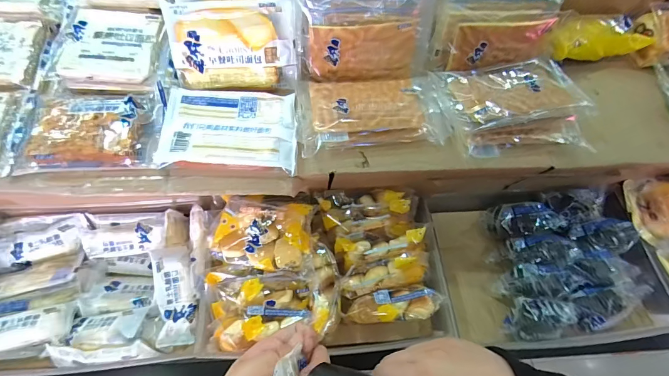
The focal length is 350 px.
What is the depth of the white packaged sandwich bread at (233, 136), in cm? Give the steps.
Edge pixels: (160, 130), (297, 140)
Real size: about 14.9 cm
Apparent size = sqrt((297 - 160)^2 + (140 - 130)^2) = 137 px
Distance = focal length * real size / apparent size = 350 * 14.9 / 137 = 38.1 cm
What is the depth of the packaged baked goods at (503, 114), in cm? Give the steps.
Edge pixels: (443, 113), (593, 102)
Real size: about 18.0 cm
Apparent size = sqrt((593 - 443)^2 + (113 - 102)^2) = 150 px
Distance = focal length * real size / apparent size = 350 * 18.0 / 150 = 42.0 cm
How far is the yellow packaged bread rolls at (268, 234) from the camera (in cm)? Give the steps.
Edge pixels: (210, 234), (311, 234)
Real size: about 12.6 cm
Apparent size = 311 - 210 = 101 px
Distance = focal length * real size / apparent size = 350 * 12.6 / 101 = 43.7 cm
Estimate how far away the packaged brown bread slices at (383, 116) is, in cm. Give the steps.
Edge pixels: (298, 118), (439, 106)
Real size: about 16.4 cm
Apparent size = sqrt((439 - 298)^2 + (118 - 106)^2) = 142 px
Distance = focal length * real size / apparent size = 350 * 16.4 / 142 = 40.4 cm
